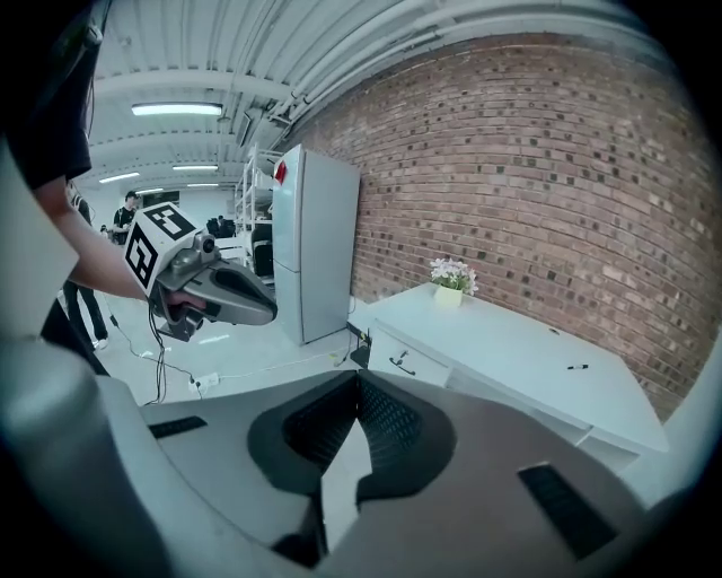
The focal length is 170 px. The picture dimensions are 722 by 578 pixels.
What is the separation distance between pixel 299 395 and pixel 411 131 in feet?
4.91

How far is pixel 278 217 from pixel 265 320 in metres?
1.34

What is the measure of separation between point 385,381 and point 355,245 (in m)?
1.54

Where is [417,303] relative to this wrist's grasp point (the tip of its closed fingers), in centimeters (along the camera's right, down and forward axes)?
(26.3, 2.1, 61.4)

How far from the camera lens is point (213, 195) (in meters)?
4.26

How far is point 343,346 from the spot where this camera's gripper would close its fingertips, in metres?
1.48

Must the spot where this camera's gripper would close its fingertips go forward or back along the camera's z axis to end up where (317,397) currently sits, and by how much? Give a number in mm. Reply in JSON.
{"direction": "back", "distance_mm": 35}

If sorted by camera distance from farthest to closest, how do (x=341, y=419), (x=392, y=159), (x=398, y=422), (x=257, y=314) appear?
1. (x=392, y=159)
2. (x=257, y=314)
3. (x=341, y=419)
4. (x=398, y=422)

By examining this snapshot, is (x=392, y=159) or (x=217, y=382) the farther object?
(x=392, y=159)

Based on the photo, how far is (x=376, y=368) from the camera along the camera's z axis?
0.72 meters

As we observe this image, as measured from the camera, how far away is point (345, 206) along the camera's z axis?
50.88 inches

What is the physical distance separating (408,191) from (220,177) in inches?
257.00

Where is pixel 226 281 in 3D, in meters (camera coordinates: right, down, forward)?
(-0.172, -0.006, 0.190)

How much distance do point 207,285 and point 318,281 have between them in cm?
120.0

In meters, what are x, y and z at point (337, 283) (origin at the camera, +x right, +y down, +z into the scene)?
(-0.185, -0.019, 1.496)

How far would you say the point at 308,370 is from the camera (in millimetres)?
1179

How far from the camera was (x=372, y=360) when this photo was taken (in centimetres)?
73.0

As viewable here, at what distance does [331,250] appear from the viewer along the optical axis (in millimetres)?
1338

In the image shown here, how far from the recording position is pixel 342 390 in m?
0.09

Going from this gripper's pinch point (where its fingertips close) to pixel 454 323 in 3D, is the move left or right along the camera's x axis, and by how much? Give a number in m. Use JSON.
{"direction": "right", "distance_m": 0.357}

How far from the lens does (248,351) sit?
125.0 cm

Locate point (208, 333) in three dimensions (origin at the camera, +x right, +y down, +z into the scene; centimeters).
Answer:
(-149.5, 47.2, 134.4)

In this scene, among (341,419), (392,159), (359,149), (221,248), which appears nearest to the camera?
(341,419)

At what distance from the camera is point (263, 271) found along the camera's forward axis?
2.08 m

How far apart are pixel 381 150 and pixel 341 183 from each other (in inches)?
17.13

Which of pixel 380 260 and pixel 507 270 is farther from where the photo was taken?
pixel 380 260

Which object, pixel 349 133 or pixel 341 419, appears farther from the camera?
pixel 349 133
